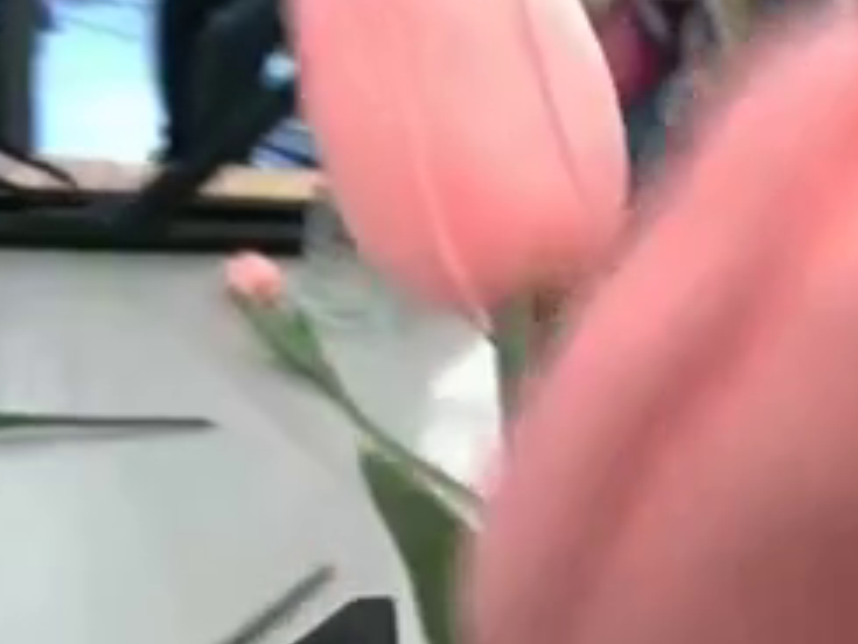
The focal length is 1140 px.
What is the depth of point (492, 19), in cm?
10.9
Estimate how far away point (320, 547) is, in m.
0.551
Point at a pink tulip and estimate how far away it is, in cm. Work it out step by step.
Position in the image: (457, 99)
Edges: (303, 111), (585, 17)
Apparent size = √((585 − 303)² + (111 − 17)²) = 297 px
True size ≈ 3.0 cm
Distance = focal length × true size ÷ apparent size = 1140 × 3.0 ÷ 297 = 11.5 cm
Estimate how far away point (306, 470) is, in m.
0.603
